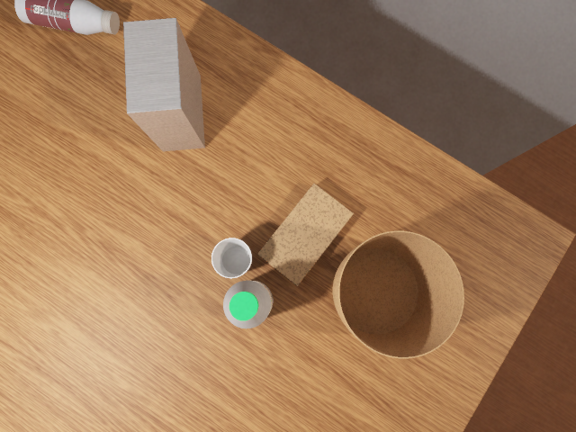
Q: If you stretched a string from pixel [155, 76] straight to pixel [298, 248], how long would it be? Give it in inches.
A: 11 inches
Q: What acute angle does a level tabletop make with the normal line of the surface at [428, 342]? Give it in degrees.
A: 1°
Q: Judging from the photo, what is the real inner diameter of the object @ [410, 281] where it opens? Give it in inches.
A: 5 inches
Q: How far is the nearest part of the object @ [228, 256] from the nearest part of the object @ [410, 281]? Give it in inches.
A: 4 inches
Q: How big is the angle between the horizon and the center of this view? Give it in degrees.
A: 81°
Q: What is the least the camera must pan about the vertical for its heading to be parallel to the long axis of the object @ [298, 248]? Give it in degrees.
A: 38°
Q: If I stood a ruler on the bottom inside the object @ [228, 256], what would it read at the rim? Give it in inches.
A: 2 inches
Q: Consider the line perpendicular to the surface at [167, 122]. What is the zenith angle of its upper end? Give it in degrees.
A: 90°
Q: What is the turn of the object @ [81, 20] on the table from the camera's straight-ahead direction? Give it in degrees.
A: 79°
